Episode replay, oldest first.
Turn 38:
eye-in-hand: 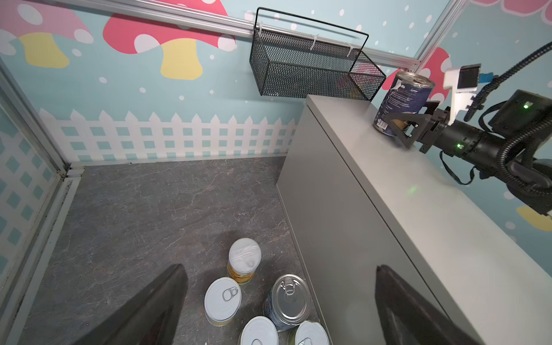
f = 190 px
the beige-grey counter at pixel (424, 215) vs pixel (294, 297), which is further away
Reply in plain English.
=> The farther one is pixel (294, 297).
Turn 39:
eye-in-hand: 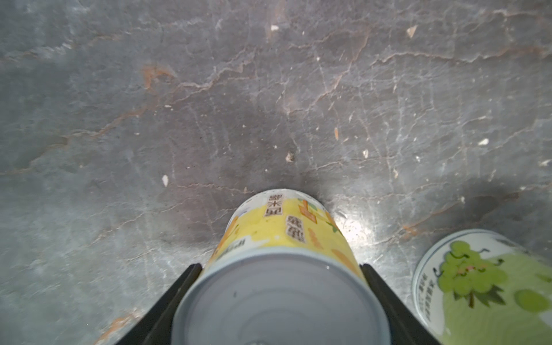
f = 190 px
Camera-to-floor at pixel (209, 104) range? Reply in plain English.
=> It's 11.5 cm away.
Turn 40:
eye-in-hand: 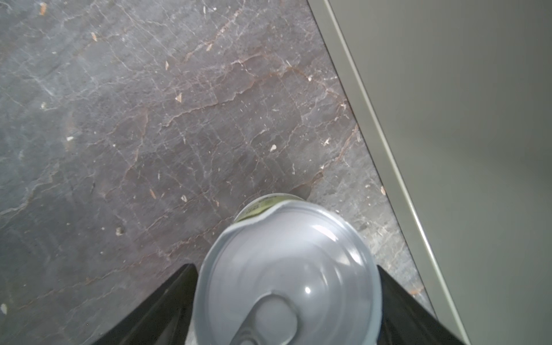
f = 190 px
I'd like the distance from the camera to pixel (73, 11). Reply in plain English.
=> Around 13.8 cm.
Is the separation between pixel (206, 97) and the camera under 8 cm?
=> no
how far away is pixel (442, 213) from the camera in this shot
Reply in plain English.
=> About 10.6 cm from the camera.
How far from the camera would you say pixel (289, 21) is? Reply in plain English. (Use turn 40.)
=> I'd say 15.0 cm.
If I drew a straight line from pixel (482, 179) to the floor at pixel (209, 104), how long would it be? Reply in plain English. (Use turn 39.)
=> They're about 17.3 cm apart.
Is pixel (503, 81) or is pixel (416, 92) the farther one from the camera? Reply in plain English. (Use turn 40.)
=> Pixel (416, 92) is farther.
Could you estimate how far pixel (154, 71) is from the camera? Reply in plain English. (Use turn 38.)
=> Close to 51.8 cm.
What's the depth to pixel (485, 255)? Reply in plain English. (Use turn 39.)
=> Roughly 10.4 cm from the viewpoint.
